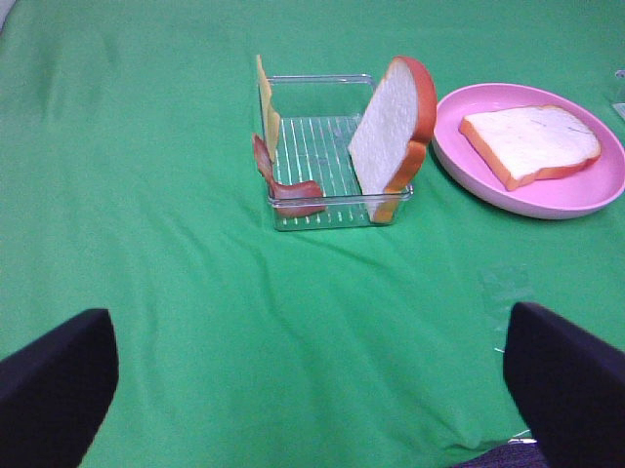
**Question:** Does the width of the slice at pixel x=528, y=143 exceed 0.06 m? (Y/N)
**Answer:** Y

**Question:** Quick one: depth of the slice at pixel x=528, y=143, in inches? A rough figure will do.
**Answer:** 21

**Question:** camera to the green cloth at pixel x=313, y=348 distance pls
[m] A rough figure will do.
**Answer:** 0.39

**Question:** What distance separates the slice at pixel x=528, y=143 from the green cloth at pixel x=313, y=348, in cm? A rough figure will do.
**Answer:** 33

